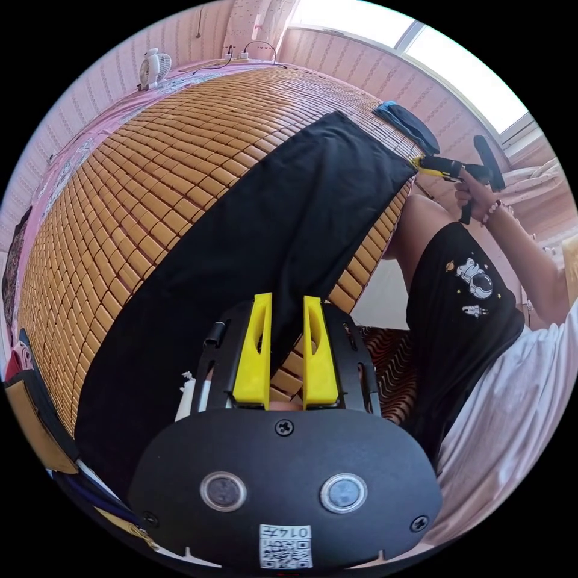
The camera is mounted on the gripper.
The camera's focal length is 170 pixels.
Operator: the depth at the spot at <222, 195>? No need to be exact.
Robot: 0.21 meters
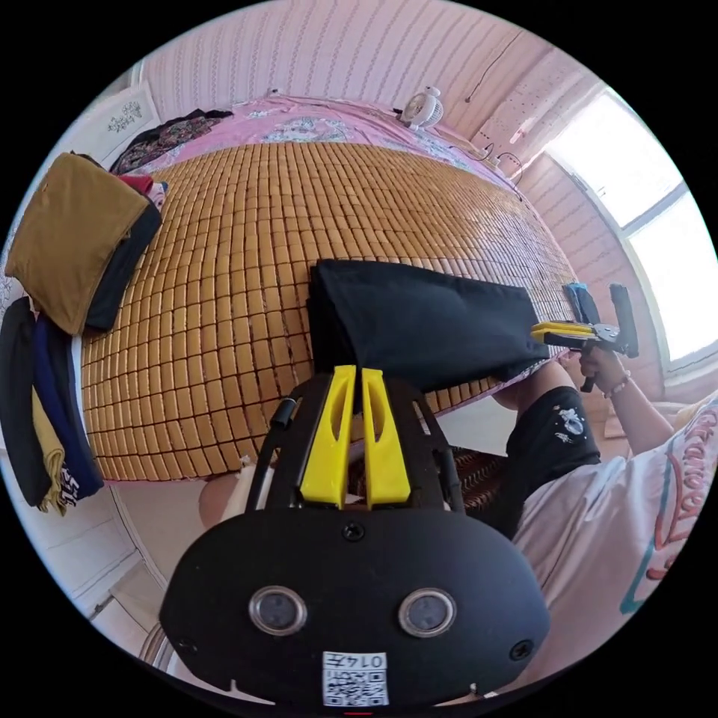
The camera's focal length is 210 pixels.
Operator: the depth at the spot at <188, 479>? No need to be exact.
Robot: 0.22 meters
